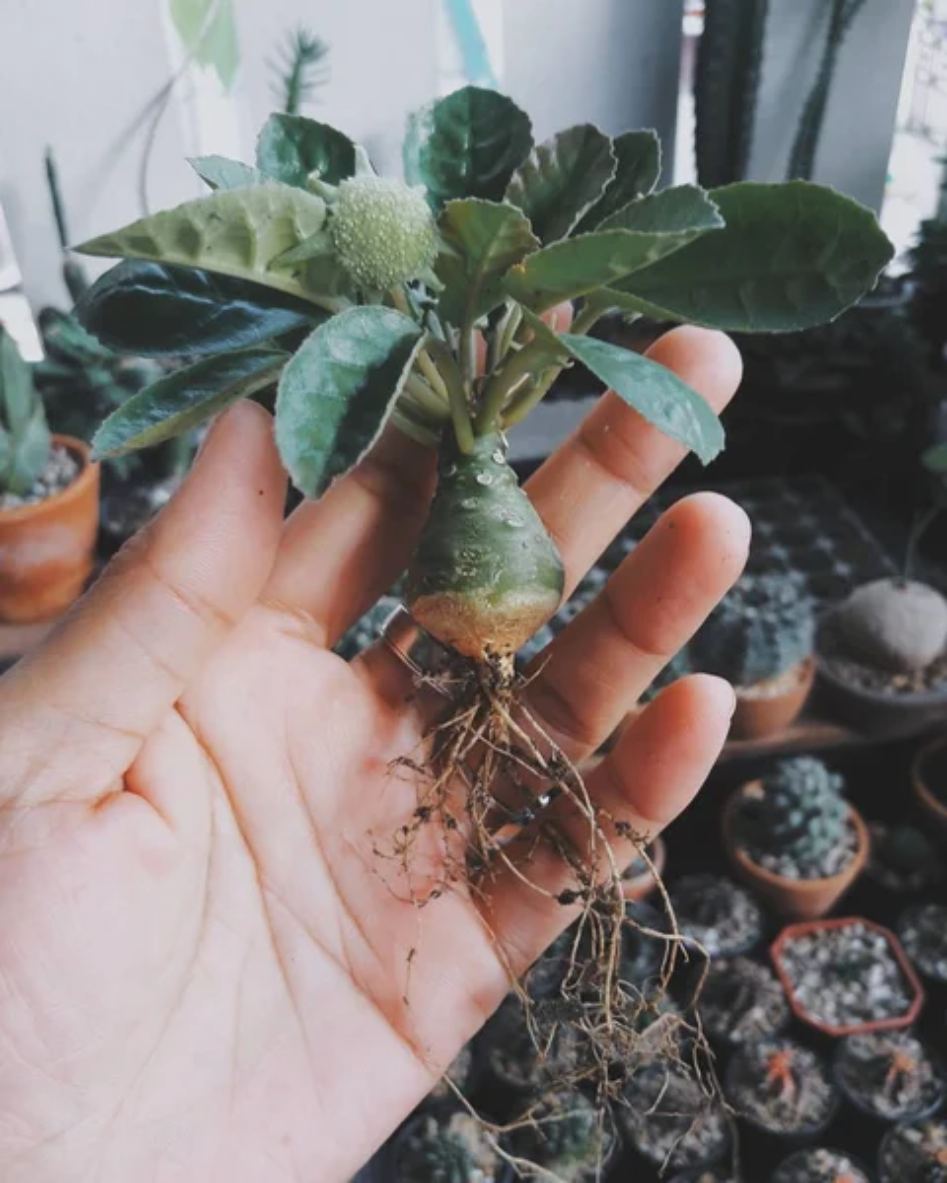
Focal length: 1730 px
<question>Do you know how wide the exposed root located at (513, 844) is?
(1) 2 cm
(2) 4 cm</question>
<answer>2</answer>
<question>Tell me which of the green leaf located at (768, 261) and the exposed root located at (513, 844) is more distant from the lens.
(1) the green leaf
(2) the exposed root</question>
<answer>2</answer>
